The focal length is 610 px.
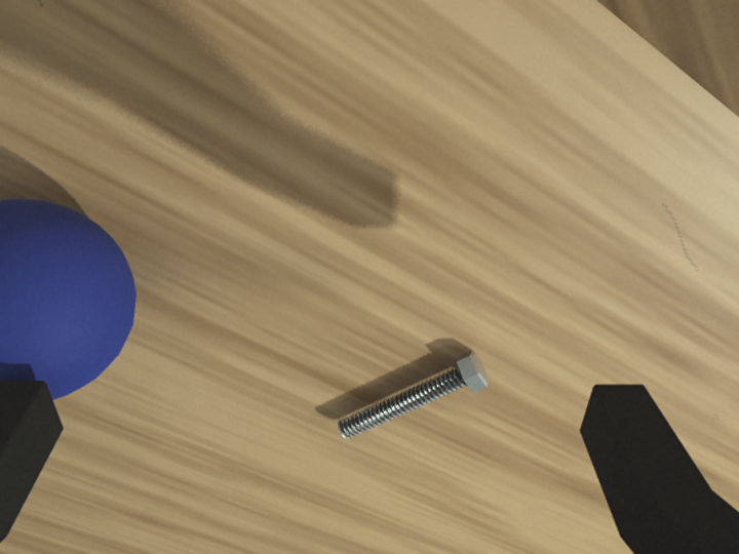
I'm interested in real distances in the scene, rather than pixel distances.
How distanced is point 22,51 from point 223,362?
0.087m

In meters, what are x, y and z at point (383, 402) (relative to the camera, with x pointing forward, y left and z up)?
(0.172, -0.004, -0.035)

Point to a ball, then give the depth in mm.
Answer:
(60, 295), 114 mm

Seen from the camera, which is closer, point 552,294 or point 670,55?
point 670,55

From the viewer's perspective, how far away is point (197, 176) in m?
0.137

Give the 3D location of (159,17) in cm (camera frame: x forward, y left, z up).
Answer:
(11.9, 4.1, 5.0)

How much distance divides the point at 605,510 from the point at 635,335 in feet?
0.248

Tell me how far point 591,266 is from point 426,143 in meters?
0.053

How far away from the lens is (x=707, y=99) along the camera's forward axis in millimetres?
129

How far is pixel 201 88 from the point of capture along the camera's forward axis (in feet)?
0.414

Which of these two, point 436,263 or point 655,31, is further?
point 436,263

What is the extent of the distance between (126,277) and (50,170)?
3.1cm

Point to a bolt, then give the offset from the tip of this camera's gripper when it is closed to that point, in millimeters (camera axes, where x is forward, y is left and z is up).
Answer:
(418, 396), offset (51, -22, -8)

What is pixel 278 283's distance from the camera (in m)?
0.153

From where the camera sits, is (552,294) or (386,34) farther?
(552,294)

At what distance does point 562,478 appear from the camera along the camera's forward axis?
0.197 metres

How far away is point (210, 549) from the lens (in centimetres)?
21.6

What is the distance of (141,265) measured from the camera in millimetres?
150

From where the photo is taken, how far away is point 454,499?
7.95 inches
